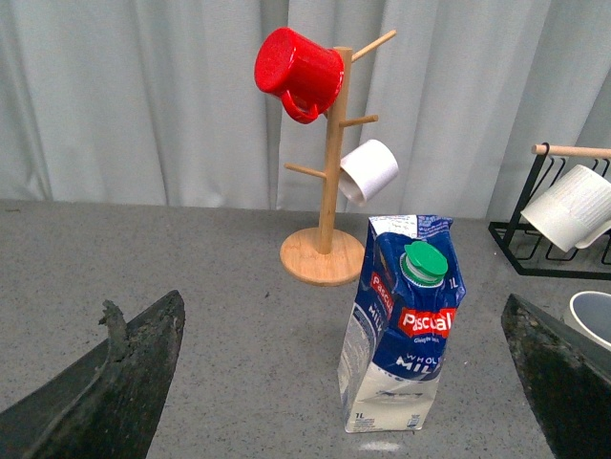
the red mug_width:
93 mm
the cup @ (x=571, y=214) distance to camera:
505 mm
